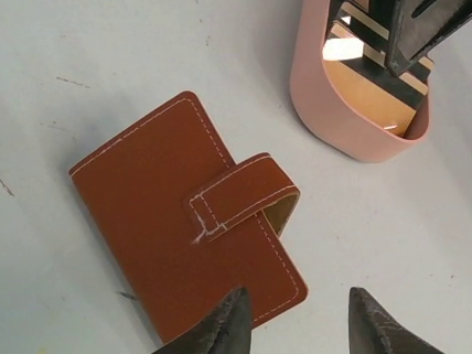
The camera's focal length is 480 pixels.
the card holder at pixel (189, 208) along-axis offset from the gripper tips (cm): 5.9
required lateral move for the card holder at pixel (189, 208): left
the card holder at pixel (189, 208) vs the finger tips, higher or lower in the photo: higher
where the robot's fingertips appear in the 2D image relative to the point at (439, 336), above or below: above
